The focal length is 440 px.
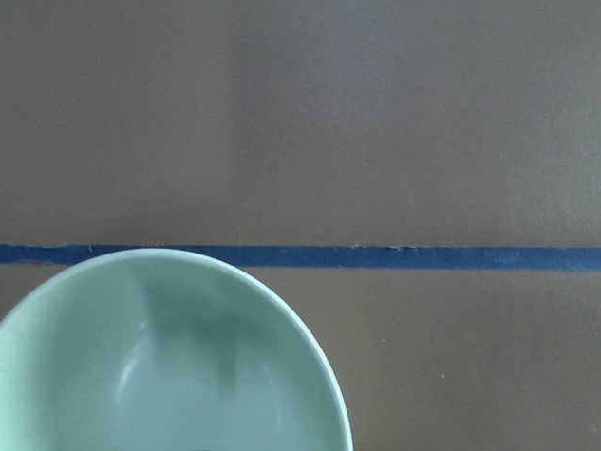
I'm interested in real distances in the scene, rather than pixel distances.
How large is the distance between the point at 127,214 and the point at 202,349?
0.244ft

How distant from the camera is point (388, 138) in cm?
20.3

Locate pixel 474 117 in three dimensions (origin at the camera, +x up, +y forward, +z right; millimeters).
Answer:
(50, 201, 80)

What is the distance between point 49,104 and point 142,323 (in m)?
0.124

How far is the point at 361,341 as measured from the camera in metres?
0.192

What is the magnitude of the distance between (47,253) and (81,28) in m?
0.116

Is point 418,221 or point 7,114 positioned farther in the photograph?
point 7,114

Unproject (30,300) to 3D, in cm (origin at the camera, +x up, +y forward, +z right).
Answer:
(-2.6, 15.1, -9.3)

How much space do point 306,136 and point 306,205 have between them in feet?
0.109

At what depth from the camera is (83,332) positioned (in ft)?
0.563

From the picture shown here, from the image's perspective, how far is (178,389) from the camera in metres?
0.187

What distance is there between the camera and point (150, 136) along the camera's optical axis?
0.214 m

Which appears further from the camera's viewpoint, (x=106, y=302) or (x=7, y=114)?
(x=7, y=114)

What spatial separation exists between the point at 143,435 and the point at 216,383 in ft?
0.125

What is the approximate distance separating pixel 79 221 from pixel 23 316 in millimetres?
69

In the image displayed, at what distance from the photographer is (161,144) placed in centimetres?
21.3

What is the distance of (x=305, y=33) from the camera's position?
0.701 ft

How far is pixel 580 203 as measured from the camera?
191mm

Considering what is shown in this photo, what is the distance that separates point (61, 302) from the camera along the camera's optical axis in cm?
15.8

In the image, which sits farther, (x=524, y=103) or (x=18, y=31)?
(x=18, y=31)

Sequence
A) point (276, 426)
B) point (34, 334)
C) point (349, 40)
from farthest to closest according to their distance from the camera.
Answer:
point (349, 40), point (276, 426), point (34, 334)

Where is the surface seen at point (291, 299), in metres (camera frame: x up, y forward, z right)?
(-0.033, 0.197, -0.004)

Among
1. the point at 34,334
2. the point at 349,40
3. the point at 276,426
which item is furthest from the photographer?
the point at 349,40
